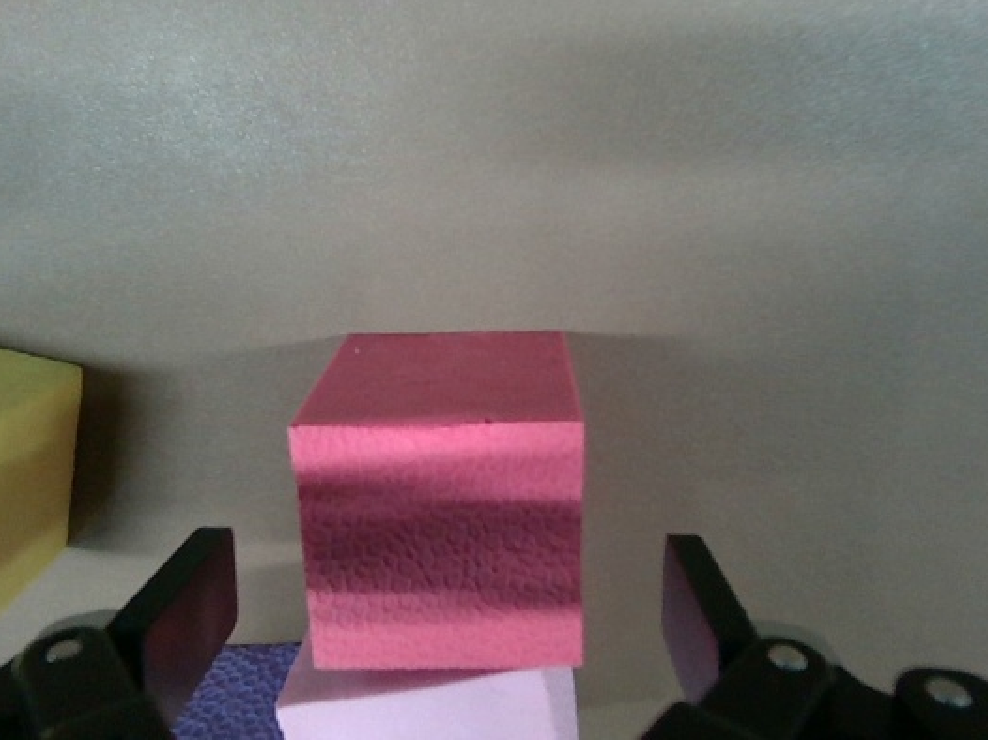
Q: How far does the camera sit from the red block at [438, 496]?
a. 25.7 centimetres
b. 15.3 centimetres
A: b
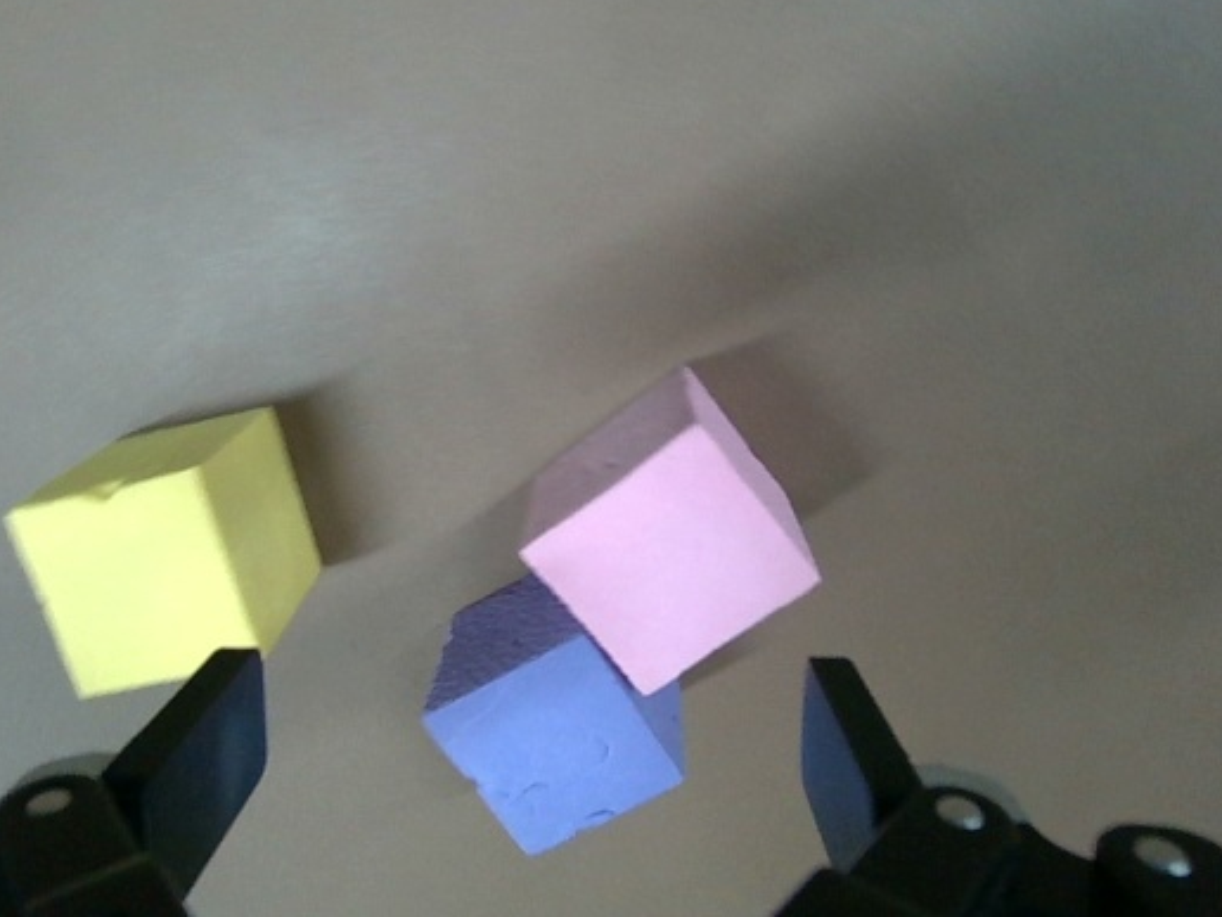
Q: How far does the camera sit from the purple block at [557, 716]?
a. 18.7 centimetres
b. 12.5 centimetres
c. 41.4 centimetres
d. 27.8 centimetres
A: d
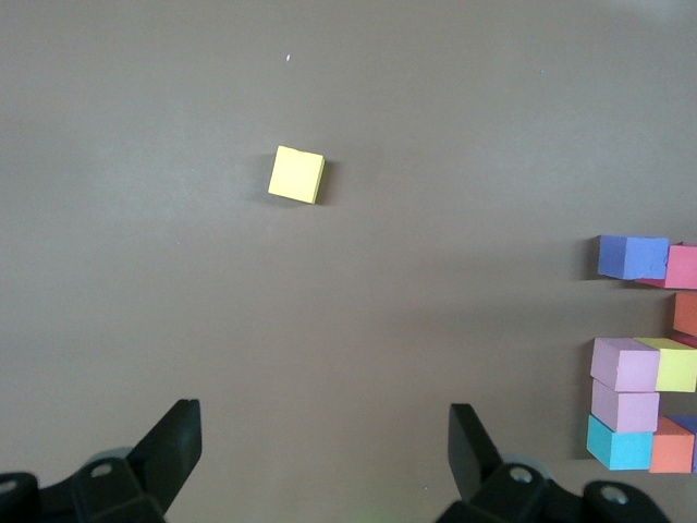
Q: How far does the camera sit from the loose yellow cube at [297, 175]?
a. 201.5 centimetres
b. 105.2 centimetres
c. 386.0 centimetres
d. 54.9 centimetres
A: d
